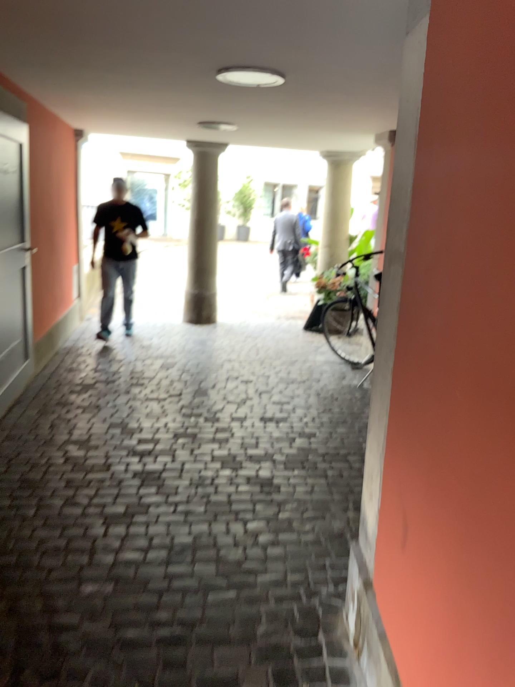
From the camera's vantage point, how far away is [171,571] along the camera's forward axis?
2189mm

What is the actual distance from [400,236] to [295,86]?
79.5 inches

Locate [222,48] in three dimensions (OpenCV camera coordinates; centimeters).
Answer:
(-15, -129, 258)

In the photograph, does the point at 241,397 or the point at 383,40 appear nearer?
the point at 383,40

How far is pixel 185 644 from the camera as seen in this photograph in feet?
5.97

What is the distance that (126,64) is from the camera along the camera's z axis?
9.94 ft

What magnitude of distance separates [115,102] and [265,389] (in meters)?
2.44

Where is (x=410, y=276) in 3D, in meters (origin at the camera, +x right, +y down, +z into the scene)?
(0.38, -0.15, 1.41)

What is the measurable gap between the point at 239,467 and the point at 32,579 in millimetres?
1296

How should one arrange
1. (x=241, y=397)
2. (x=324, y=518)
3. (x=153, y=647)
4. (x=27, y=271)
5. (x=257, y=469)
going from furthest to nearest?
(x=241, y=397)
(x=27, y=271)
(x=257, y=469)
(x=324, y=518)
(x=153, y=647)

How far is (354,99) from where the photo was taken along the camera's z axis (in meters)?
3.48

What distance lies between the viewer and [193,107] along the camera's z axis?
425 cm

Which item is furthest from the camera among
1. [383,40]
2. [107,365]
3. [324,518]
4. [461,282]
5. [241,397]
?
[107,365]

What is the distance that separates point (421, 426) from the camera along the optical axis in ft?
4.24

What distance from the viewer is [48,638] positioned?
71.3 inches

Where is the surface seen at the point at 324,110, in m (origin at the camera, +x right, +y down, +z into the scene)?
(0.46, -1.54, 3.93)

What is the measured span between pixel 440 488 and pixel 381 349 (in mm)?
673

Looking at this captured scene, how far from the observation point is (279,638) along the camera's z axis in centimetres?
188

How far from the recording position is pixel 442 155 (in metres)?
1.22

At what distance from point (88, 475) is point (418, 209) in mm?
2253

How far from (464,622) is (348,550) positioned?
3.63ft

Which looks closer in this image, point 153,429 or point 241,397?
point 153,429

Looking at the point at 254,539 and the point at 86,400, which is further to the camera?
the point at 86,400
